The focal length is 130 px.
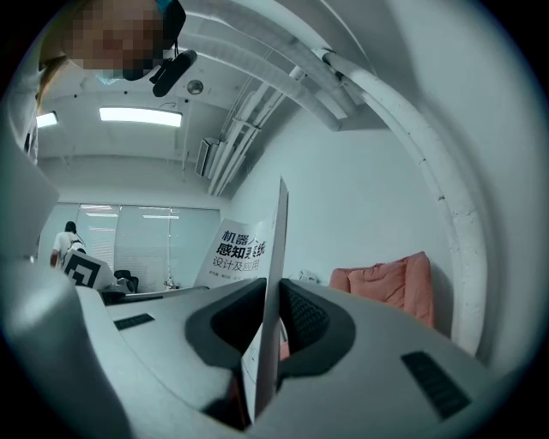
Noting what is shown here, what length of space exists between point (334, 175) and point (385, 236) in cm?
47.2

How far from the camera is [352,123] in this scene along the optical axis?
69.0cm

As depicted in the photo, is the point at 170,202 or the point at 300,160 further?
the point at 170,202

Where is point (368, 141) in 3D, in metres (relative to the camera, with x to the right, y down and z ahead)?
(0.561, -0.452, 0.617)

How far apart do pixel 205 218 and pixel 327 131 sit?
279.4 cm

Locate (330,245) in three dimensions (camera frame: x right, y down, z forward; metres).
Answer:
(0.340, 0.183, 0.749)

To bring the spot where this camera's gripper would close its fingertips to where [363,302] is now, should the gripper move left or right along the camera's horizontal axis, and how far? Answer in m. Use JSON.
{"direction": "right", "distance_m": 0.059}

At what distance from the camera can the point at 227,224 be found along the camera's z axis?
0.650 ft

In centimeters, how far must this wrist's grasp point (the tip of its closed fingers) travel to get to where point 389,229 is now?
71.1

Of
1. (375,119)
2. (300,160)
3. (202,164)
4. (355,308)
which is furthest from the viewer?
(202,164)

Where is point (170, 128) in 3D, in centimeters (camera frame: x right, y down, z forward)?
(-191.7, -160.4, 169.9)

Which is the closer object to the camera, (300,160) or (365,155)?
(365,155)

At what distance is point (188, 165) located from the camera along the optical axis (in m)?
2.189

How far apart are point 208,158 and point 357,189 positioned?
7.524 ft

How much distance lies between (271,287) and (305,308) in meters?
0.035

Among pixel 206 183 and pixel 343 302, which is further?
pixel 206 183

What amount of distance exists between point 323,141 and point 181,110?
2.339 m

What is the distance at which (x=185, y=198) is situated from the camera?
2555 millimetres

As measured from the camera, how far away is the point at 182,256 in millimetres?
2066

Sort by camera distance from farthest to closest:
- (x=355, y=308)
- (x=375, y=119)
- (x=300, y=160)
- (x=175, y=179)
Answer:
(x=175, y=179)
(x=300, y=160)
(x=375, y=119)
(x=355, y=308)

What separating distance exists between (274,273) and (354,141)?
92.9cm

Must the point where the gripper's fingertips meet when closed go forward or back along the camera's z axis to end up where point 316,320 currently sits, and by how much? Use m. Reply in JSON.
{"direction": "back", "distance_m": 0.048}

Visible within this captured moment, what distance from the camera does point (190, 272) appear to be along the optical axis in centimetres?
204.9

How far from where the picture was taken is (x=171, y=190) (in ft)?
7.797

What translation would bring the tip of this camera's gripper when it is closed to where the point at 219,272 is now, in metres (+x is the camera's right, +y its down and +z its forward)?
(-0.069, 0.023, 0.052)

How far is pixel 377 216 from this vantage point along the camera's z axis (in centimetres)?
57.5

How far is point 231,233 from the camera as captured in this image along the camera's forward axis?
0.620ft
